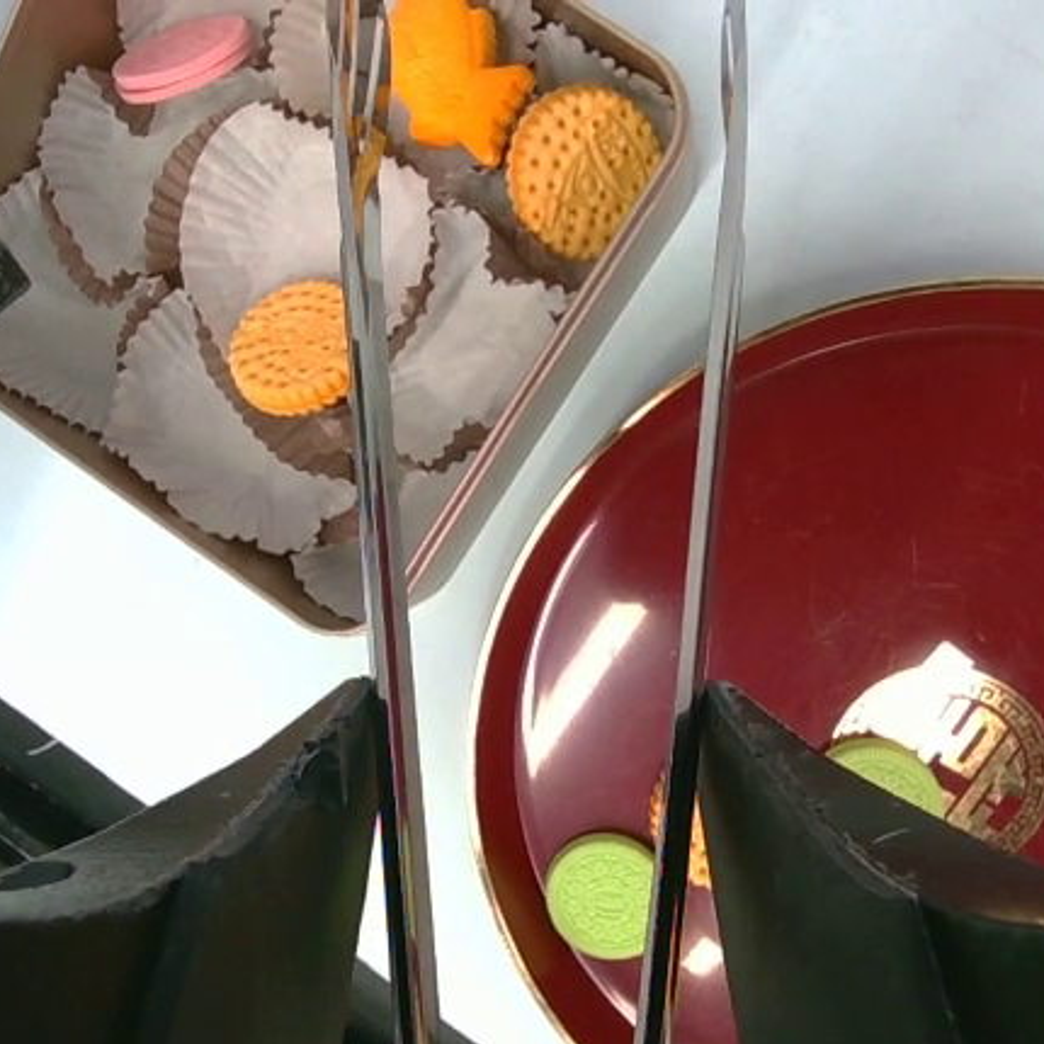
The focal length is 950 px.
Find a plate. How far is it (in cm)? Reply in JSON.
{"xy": [1016, 545], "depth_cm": 28.9}
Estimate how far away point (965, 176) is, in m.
0.28
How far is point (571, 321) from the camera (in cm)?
25.4
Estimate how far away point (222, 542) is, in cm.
30.0
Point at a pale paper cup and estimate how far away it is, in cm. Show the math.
Pixel: (176, 426)
Endpoints: (127, 349), (302, 547)
Apparent size = √((302 - 127)² + (547 - 349)²) = 264 px
Physical size ≈ 8.6 cm
Depth = focal length · physical size / apparent size = 950 · 8.6 / 264 = 30.9 cm
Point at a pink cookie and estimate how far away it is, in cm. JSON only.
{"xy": [202, 49], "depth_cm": 28.2}
